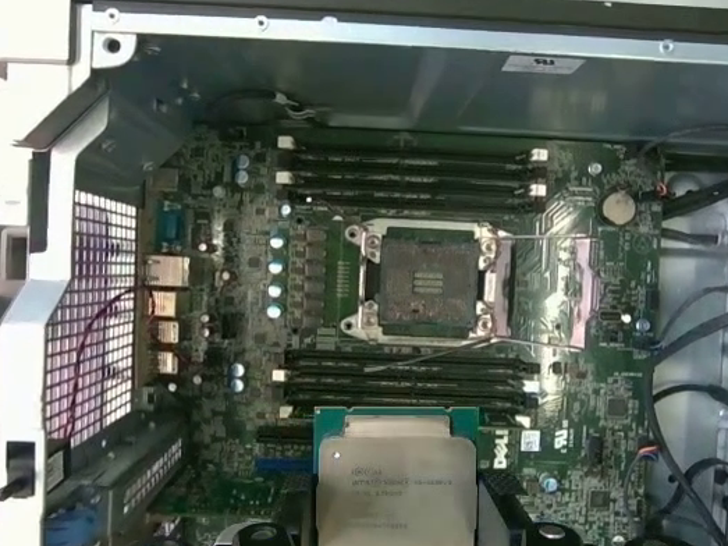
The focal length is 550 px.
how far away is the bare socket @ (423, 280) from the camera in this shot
The z-distance from the camera to the bare socket @ (423, 280) is 34 cm.
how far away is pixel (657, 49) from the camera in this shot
The z-distance from the camera to pixel (657, 49) is 19 cm.
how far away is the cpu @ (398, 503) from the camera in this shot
The z-distance from the camera to the cpu @ (398, 503) is 15 cm.
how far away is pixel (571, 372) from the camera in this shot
The z-distance from the camera to pixel (571, 372) is 34 cm.
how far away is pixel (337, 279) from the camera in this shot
The z-distance from the camera to pixel (337, 279) is 34 cm.
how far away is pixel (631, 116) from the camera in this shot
The z-distance from the camera to pixel (631, 116) is 29 cm.
